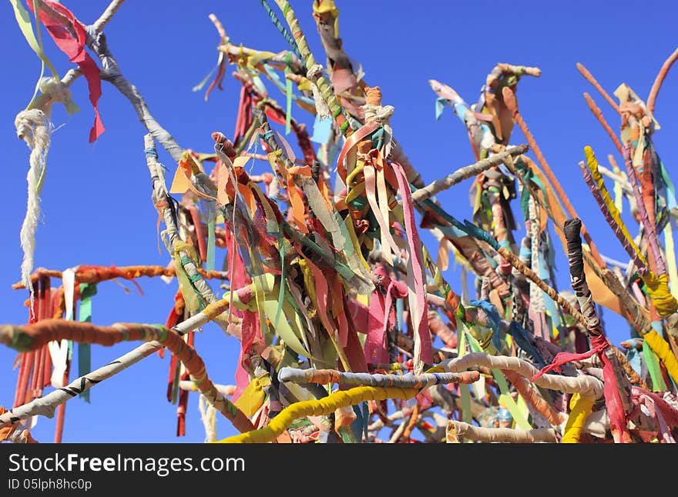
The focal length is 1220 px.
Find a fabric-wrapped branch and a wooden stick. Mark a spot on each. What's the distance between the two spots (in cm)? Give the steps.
Fabric-wrapped branch: pixel (116, 273), depth ~ 193.3 cm
Wooden stick: pixel (546, 168), depth ~ 183.3 cm
Gap in the image plane ~ 68.2 cm
Depth gap = 193.3 - 183.3 = 10.0 cm
Total distance = sqrt(gap in the image plane**2 + depth gap**2) = sqrt(68.2**2 + 10.0**2) = 68.9 cm
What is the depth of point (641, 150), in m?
1.989
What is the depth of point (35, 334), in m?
1.048
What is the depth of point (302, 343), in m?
1.480
